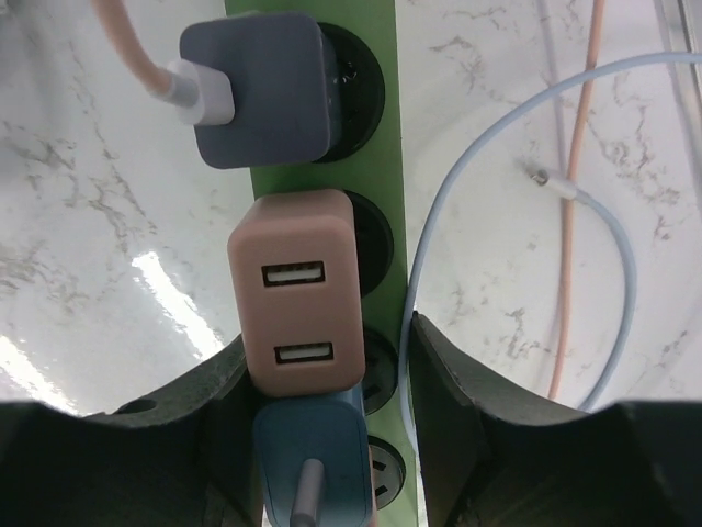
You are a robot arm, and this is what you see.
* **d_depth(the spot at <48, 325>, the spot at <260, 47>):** 8.3 cm
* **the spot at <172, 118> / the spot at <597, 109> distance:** 15.8 cm
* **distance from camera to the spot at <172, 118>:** 14.7 cm
